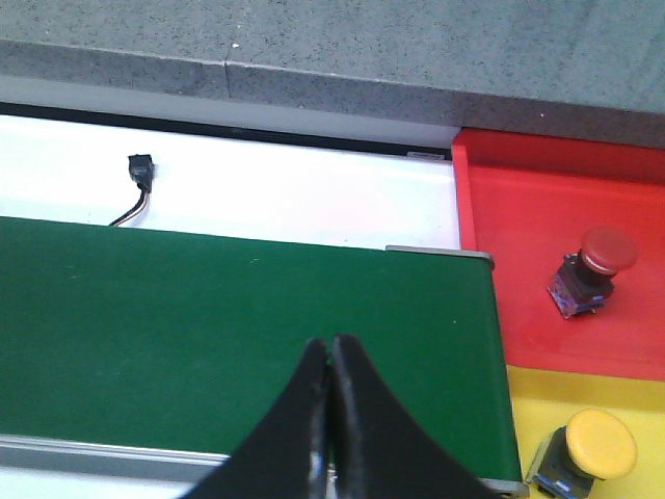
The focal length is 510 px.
I need to know which is nearer the camera, the yellow tray near <548, 397> or the yellow button near <601, 444>.
[1] the yellow button [2] the yellow tray
[1] the yellow button

To grasp the red-capped button near <608, 248>, what opening width is needed?
[1] 0.037 m [2] 0.082 m
[1] 0.037 m

Tell me how wide the yellow button near <601, 444> is.
[1] 0.037 m [2] 0.009 m [3] 0.077 m [4] 0.018 m
[1] 0.037 m

For this image, determine the depth of the red tray near <532, 191>.
[1] 0.505 m [2] 1.059 m
[1] 0.505 m

